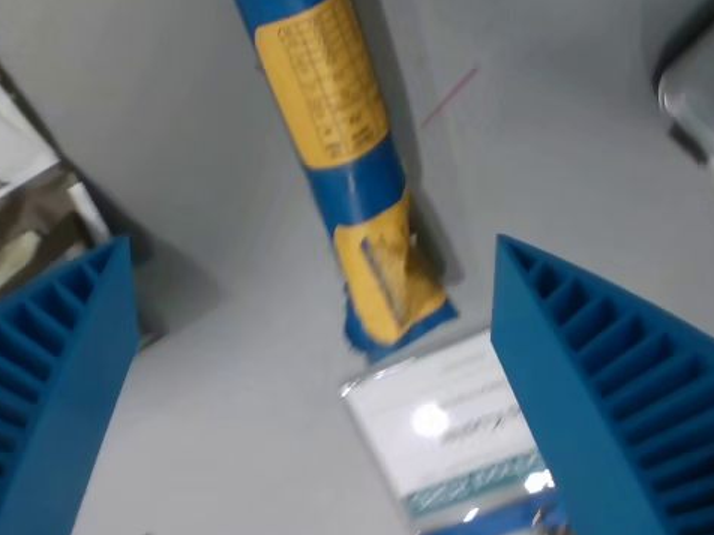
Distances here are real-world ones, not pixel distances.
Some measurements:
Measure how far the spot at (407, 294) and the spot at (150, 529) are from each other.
About 6.6 in.

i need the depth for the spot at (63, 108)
It's 12.3 in away.

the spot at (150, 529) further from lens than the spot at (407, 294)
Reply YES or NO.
YES

